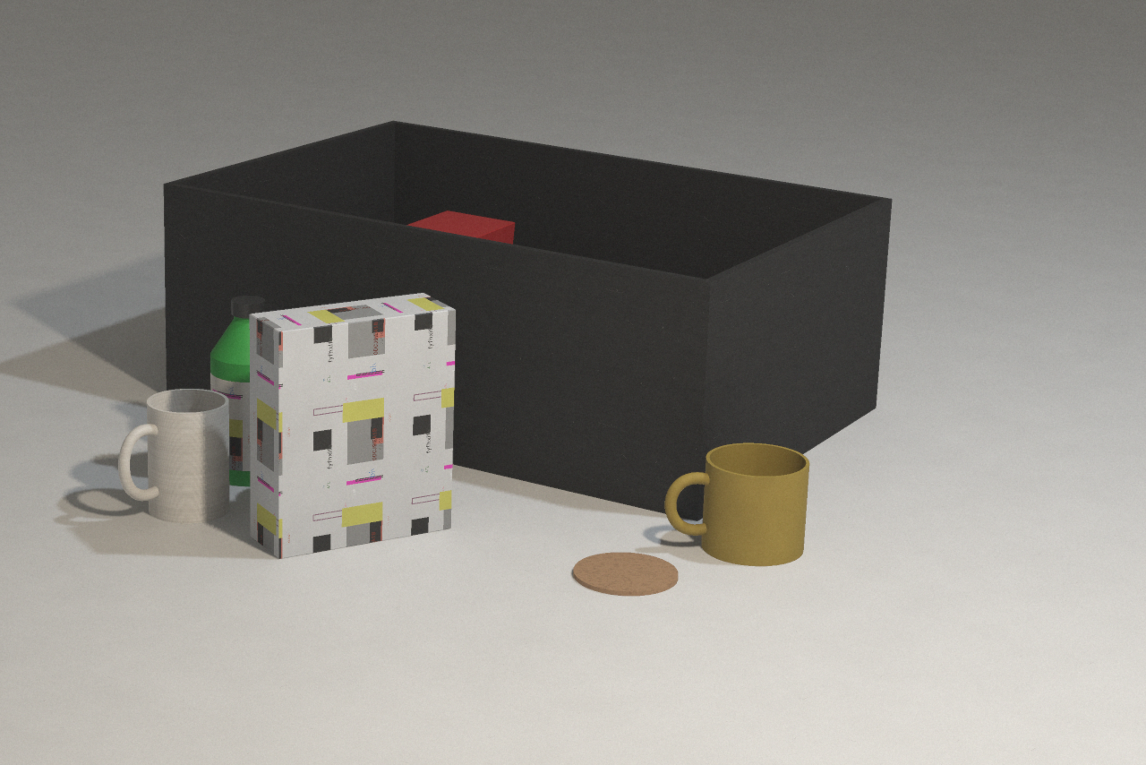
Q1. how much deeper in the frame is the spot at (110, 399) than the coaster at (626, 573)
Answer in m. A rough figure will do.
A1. Just about 0.4 m.

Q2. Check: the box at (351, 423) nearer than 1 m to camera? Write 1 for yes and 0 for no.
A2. 0

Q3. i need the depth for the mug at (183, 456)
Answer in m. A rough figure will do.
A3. Around 2.1 m.

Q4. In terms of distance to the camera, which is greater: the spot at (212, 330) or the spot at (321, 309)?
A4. The spot at (212, 330) sits farther back.

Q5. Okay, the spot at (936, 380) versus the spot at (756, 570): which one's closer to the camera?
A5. The spot at (756, 570) is the nearer one.

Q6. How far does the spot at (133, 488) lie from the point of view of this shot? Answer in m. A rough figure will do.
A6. Somewhere near 2.1 m.

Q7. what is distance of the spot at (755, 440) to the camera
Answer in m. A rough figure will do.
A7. The camera is 2.3 m from the spot at (755, 440).

